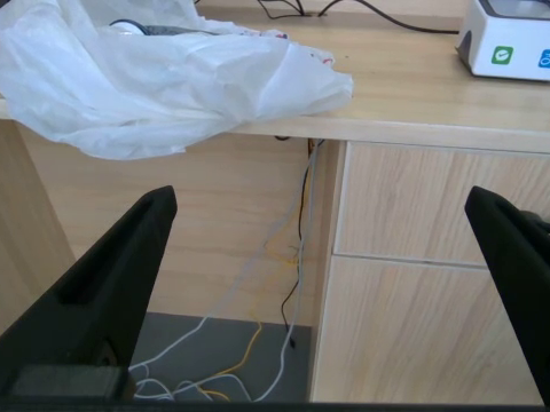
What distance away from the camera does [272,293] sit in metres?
1.11

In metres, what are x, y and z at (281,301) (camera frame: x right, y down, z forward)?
(0.019, 0.292, 1.122)

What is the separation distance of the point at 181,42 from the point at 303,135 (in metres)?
0.12

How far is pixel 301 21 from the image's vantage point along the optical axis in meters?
0.57

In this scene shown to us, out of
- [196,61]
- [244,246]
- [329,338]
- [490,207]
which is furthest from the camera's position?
[244,246]

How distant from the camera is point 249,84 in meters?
0.21

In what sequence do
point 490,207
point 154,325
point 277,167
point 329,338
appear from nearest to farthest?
point 490,207
point 329,338
point 277,167
point 154,325

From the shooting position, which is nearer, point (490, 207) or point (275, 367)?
point (490, 207)

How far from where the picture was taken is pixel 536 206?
329mm

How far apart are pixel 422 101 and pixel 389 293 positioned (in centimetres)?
21.5

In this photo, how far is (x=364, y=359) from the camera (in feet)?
1.62

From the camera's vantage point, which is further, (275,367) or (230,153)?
(275,367)

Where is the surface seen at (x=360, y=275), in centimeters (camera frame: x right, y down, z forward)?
(9.5, 7.8, 41.0)

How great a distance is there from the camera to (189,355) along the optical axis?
1.12m

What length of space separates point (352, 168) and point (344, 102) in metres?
0.09

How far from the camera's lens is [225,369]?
108.9 cm

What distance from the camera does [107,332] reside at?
0.269ft

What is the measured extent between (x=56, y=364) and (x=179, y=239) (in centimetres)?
100.6

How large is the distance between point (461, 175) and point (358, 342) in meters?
0.27

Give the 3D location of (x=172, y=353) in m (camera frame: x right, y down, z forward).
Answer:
(-0.309, 0.447, 1.130)

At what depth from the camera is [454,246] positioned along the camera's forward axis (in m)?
0.37

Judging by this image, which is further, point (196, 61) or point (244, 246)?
point (244, 246)

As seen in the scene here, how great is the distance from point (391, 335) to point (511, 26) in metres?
0.37
